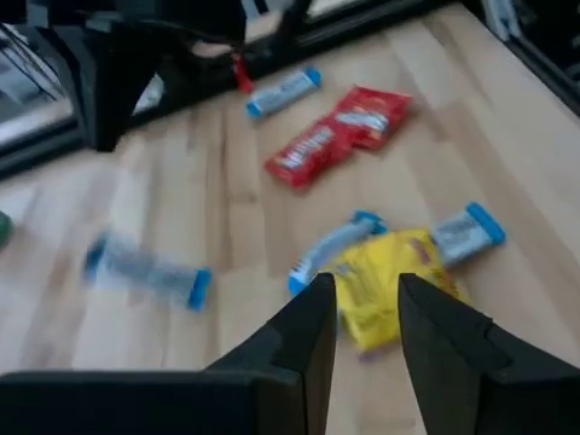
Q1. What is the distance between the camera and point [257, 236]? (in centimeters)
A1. 34.3 centimeters.

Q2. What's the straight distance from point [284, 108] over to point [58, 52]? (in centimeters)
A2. 24.1 centimeters.

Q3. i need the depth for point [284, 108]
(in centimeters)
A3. 44.7 centimeters.

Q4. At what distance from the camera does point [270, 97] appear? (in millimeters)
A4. 447 millimeters.

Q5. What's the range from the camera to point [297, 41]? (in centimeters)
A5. 48.7 centimeters.

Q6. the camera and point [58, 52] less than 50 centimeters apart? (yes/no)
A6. Yes.

